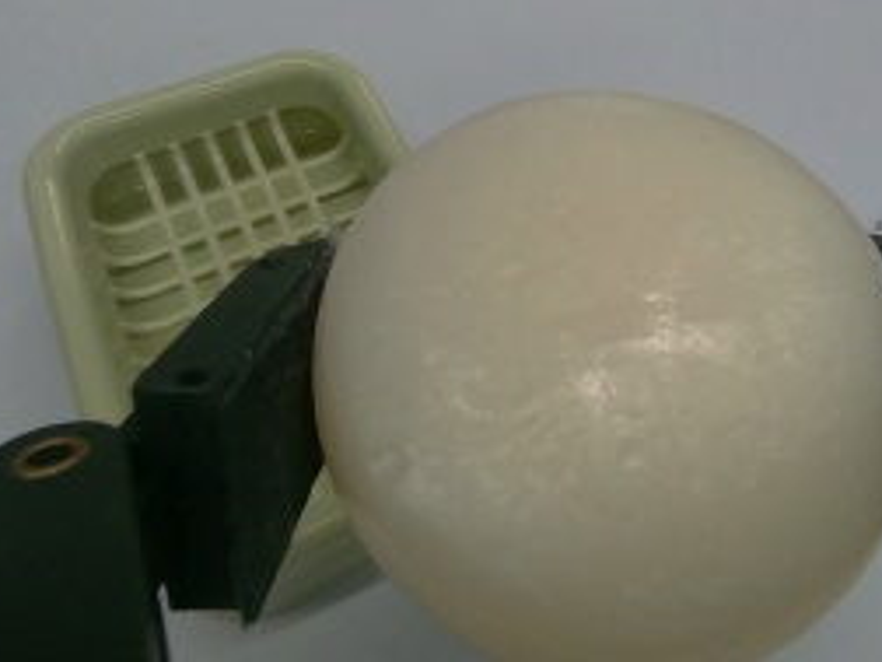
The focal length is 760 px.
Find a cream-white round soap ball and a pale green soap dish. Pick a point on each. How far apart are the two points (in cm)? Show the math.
Cream-white round soap ball: at (617, 383), depth ~ 6.8 cm
Pale green soap dish: at (187, 225), depth ~ 19.0 cm
Gap in the image plane ~ 9.3 cm
Depth gap = 19.0 - 6.8 = 12.2 cm
Distance = sqrt(gap in the image plane**2 + depth gap**2) = sqrt(9.3**2 + 12.2**2) = 15.3 cm
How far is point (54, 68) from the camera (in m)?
0.233
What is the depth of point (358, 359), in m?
0.075
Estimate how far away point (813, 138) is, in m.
0.244
